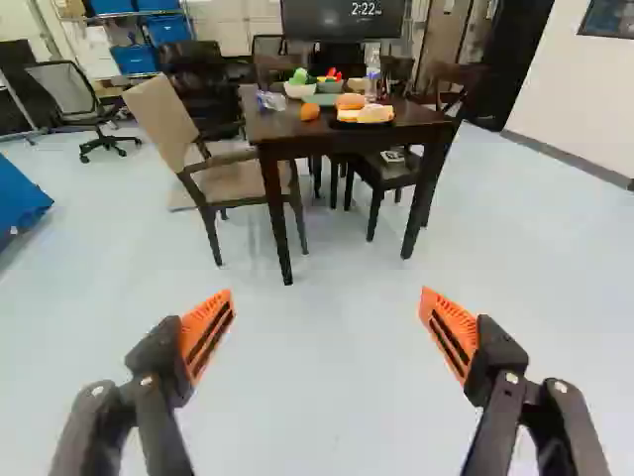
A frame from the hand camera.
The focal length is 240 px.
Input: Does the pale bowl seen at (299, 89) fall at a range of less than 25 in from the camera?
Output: Nope.
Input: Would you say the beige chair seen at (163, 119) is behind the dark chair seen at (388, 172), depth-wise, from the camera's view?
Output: Nope.
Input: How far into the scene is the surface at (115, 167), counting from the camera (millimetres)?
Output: ~2325 mm.
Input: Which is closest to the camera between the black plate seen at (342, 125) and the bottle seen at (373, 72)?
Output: The black plate.
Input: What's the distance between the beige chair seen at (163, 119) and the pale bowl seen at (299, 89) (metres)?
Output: ~0.609 m.
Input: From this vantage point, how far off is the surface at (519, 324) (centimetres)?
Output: ~105.2 cm.
